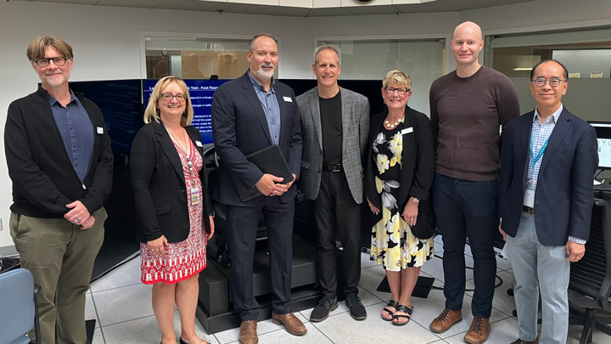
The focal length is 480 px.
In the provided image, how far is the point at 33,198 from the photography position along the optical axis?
7.09 ft

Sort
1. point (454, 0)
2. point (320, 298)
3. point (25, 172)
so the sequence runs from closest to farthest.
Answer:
point (25, 172) → point (320, 298) → point (454, 0)

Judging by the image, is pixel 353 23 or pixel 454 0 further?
pixel 353 23

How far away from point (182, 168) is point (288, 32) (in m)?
3.99

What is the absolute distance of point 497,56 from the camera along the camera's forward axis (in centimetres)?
537

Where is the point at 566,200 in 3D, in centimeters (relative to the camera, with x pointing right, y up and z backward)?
(127, -14, -233)

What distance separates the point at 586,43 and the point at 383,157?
294 cm

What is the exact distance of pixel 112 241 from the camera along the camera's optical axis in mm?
4102

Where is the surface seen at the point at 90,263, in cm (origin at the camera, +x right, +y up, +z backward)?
(-112, -48, -249)

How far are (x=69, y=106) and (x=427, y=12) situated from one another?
4.44m

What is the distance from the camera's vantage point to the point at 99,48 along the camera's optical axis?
4887 millimetres

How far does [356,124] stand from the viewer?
305cm

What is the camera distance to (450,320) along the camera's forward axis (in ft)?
10.00

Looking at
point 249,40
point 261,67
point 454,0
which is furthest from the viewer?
point 249,40

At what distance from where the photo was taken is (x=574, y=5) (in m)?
4.52

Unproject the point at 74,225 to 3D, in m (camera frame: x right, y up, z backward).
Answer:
(-1.13, -0.26, -2.35)

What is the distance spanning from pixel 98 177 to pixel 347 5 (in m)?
3.55

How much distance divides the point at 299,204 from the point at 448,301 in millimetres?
1616

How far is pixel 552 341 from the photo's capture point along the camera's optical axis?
2.50 meters

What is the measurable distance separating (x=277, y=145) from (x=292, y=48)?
144 inches

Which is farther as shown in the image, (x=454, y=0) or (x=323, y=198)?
(x=454, y=0)

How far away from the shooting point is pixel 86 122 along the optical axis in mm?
2359
